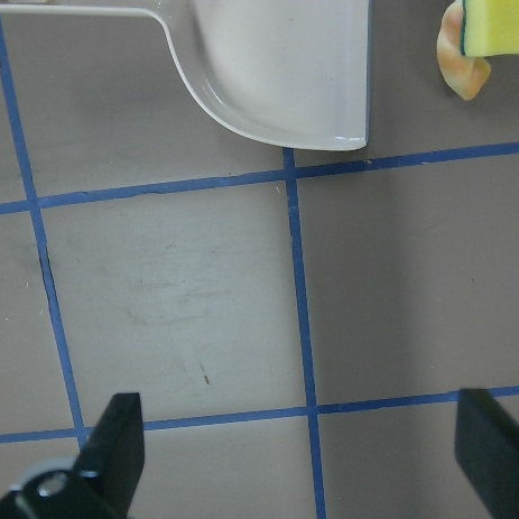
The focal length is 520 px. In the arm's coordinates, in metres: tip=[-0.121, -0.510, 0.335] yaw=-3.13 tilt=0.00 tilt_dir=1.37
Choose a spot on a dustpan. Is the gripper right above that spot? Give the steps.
Dustpan: pixel (276, 67)
Going straight down, the gripper lands at: (282, 234)
Error right in the image ≈ -0.003 m
Error up in the image ≈ 0.145 m
Image right, in the arm's axes = (cos(yaw), sin(yaw)) = (cos(-3.13), sin(-3.13)) = (-1.000, -0.012)
Image up, in the arm's axes = (-sin(yaw), cos(yaw)) = (0.012, -1.000)
Move = error right × image right + error up × image up = -0.003 × (-1.000, -0.012) + 0.145 × (0.012, -1.000) = (0.005, -0.145) m
Goal = tip + move = (-0.121, -0.510) + (0.005, -0.145) = (-0.116, -0.655) m
Length of the move = √(0.005² + (-0.145)²) = 0.145 m
Lined up (within 0.02 m)? 0.145 ≥ 0.02, so no
